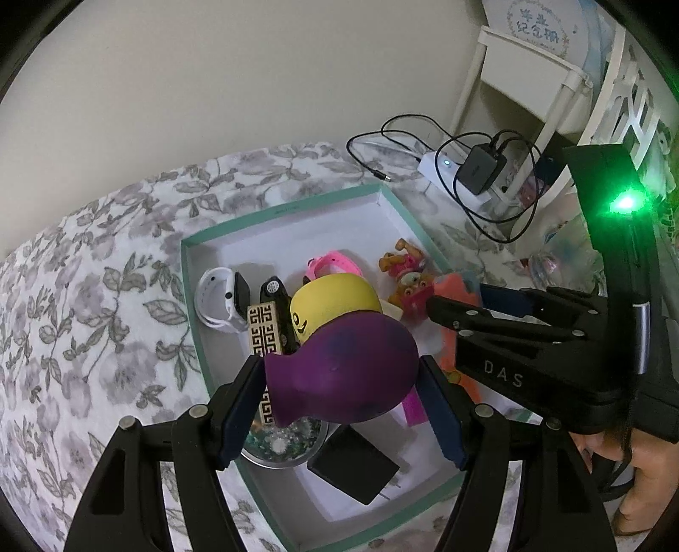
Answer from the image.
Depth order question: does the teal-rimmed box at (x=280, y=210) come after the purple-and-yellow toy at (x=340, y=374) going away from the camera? Yep
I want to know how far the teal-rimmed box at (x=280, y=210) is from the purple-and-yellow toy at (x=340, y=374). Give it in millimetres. Estimated: 205 millimetres.
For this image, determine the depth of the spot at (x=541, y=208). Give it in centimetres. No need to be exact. About 25 centimetres from the camera.
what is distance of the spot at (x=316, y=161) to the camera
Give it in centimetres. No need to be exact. Close to 34 centimetres.
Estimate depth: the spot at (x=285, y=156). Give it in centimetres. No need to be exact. It's about 34 centimetres away.
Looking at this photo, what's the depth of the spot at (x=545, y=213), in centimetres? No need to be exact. Close to 29 centimetres.
